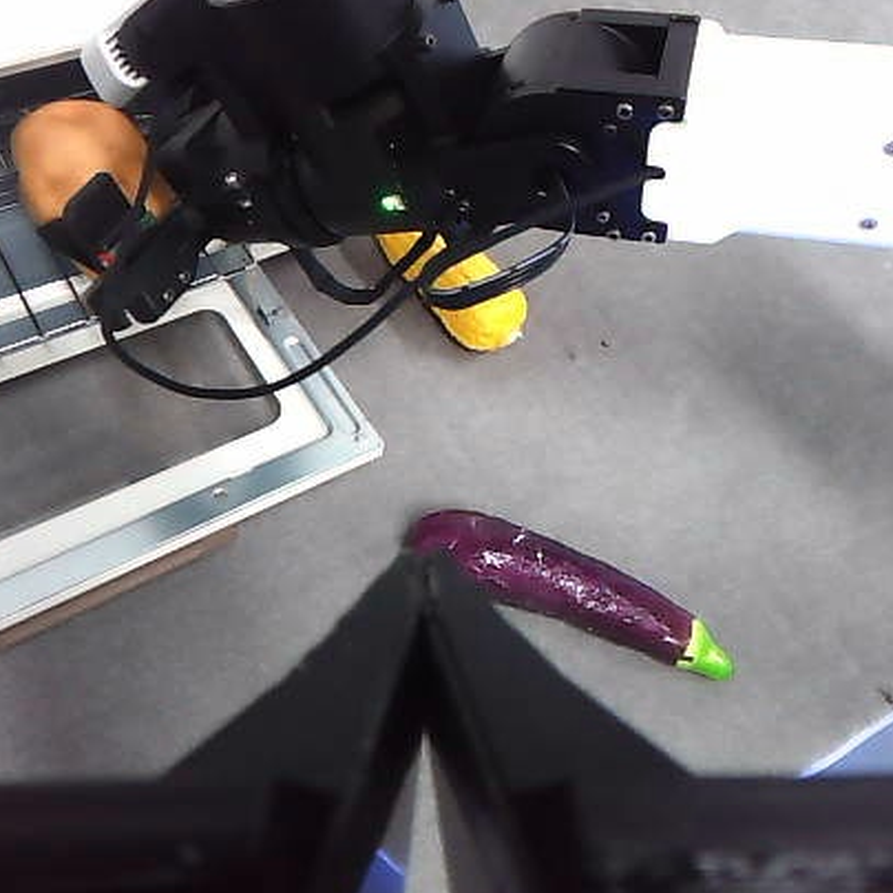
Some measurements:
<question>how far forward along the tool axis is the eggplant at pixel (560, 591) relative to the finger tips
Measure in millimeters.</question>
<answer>Around 318 millimeters to go.</answer>
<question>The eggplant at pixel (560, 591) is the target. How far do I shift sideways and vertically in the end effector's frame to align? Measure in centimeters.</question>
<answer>Move 6.6 centimeters to the right and 19.6 centimeters down.</answer>
